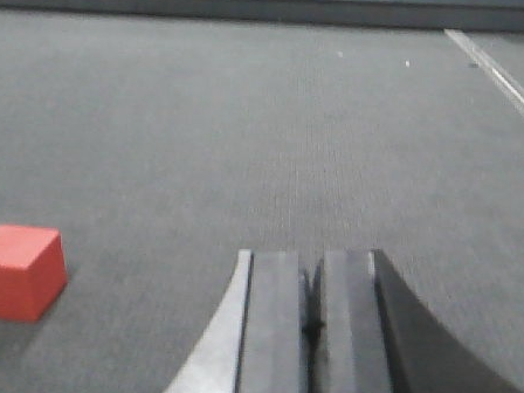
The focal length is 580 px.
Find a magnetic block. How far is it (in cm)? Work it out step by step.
Pixel: (13, 273)
Edges: (14, 225), (14, 321)
Size in pixels = 321 - 225 = 96 px
Actual size ~ 5.2 cm
Depth = focal length * actual size / size in pixels = 580 * 5.2 / 96 = 31.4 cm
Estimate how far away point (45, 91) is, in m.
0.627
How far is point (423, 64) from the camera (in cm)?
77.8
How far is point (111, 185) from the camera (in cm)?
44.7
